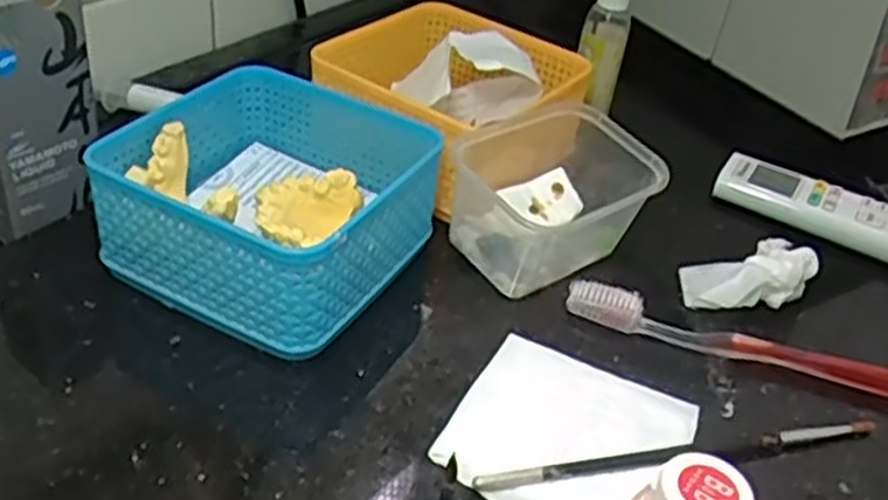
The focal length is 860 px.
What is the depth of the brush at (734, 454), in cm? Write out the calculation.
Opposite edges: (474, 489), (875, 429)
Real size across the line of sight ≈ 17.0 cm
Size in the image = √((875 − 474)² + (489 − 429)²) = 405 px
Distance = focal length × real size / size in the image = 860 × 17.0 / 405 = 36.1 cm
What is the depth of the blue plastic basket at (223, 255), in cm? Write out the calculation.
Opposite edges: (91, 145), (411, 260)
Real size across the line of sight ≈ 17.2 cm
Size in the image = √((411 − 91)² + (260 − 145)²) = 340 px
Distance = focal length × real size / size in the image = 860 × 17.2 / 340 = 43.5 cm
